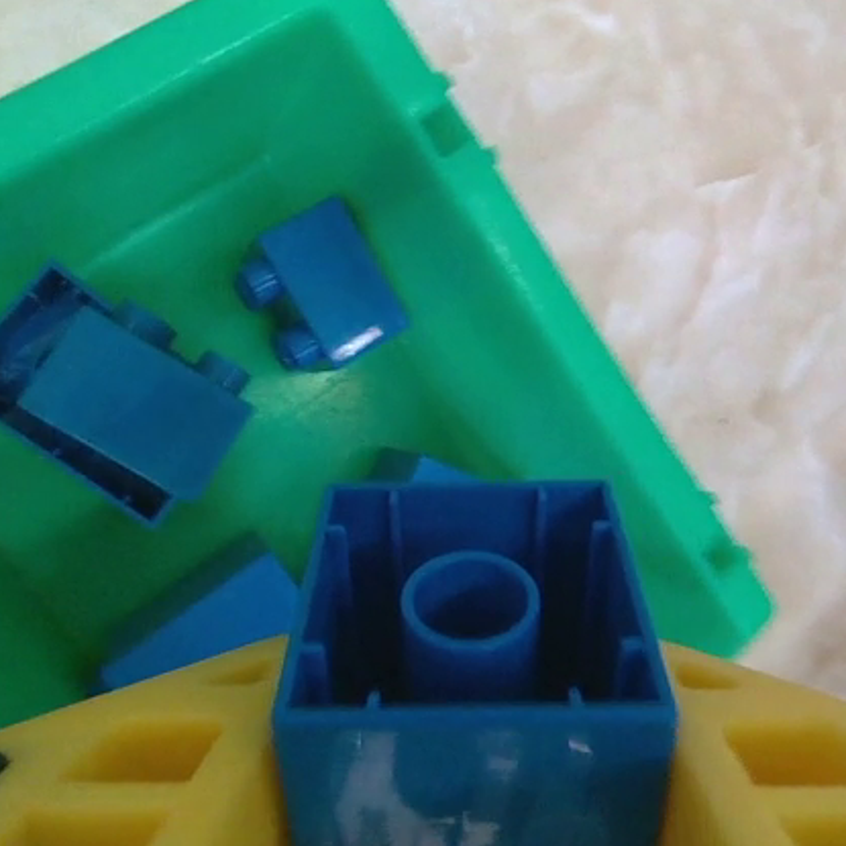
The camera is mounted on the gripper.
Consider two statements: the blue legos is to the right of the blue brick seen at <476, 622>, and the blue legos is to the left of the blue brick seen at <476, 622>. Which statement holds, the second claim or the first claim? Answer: the second claim
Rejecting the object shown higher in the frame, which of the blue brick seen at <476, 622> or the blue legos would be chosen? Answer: the blue brick
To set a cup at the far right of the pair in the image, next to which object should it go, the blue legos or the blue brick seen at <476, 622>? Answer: the blue brick
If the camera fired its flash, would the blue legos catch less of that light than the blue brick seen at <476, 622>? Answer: yes
